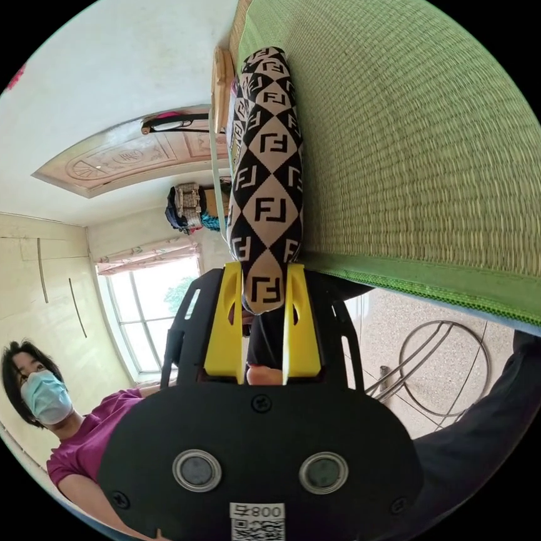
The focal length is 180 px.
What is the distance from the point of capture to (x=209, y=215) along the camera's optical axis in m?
2.389

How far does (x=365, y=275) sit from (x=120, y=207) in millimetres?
3462

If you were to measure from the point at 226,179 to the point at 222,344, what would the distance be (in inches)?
103.55

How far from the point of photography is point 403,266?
108 mm

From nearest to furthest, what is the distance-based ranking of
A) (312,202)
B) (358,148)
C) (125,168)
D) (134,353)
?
(358,148), (312,202), (125,168), (134,353)

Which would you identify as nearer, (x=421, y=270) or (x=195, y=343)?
(x=195, y=343)

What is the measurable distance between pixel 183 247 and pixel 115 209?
1.437m

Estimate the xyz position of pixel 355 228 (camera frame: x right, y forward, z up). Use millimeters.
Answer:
(79, 152, 39)

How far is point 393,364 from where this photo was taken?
744 millimetres

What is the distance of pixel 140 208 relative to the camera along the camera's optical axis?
8.258 ft

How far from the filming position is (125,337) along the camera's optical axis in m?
3.083

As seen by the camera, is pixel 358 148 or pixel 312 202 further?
pixel 312 202

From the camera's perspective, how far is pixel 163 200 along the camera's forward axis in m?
2.526

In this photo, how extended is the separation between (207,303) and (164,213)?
3.422 m

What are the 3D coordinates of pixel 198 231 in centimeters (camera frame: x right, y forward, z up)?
(-130.4, 302.3, 71.3)

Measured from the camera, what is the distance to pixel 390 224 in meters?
0.115

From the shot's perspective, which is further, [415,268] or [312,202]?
[312,202]

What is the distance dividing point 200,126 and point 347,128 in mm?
1481

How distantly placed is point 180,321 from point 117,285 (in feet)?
13.973

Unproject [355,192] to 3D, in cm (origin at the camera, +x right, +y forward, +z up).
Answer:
(7.9, 14.4, 7.1)

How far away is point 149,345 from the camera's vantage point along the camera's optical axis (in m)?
3.290

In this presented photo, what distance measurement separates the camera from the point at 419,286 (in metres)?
0.098

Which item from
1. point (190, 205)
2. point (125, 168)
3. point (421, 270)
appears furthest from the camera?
point (190, 205)
